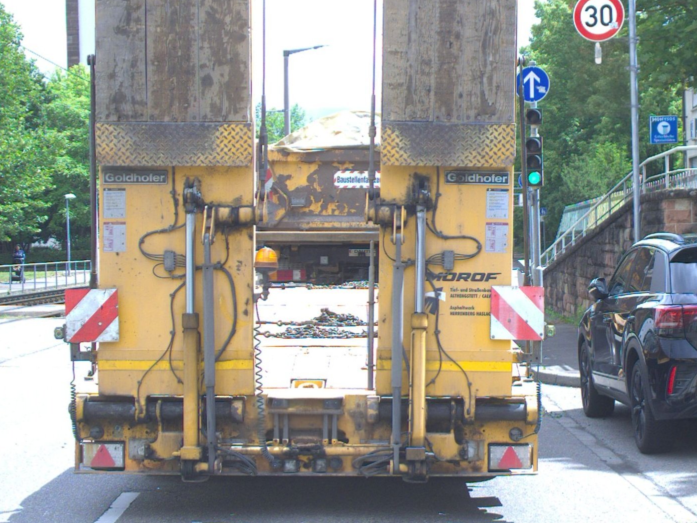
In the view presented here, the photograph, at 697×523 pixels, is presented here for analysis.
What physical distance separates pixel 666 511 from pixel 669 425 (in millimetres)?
2149

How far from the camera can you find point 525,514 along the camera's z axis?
31.0 feet

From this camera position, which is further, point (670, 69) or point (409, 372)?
point (670, 69)

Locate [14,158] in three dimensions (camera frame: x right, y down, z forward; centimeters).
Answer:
(-1221, -375, 6268)

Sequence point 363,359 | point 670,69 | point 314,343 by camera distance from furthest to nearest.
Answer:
point 670,69
point 314,343
point 363,359

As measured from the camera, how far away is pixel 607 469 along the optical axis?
38.5 ft

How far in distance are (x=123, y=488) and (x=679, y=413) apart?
406 centimetres

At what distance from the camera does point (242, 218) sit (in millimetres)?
9012

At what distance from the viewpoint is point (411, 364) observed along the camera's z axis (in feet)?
29.2

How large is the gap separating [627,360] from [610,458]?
1.09 m

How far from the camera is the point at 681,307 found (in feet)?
38.0

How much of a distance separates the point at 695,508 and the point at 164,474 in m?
3.03

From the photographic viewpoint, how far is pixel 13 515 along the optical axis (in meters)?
9.56

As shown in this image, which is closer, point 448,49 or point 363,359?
point 448,49

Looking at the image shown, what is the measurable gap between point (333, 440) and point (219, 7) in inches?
94.8

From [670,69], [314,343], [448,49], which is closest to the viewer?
[448,49]

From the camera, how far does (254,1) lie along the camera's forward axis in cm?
887

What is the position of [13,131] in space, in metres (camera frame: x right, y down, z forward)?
(-12.49, -4.83, 64.01)

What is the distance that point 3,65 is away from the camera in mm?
63418

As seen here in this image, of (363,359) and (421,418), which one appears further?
(363,359)

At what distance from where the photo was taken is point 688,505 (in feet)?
32.9

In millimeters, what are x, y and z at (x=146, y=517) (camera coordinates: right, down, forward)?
(-1115, 1399, 9443)

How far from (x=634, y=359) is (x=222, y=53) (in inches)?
167
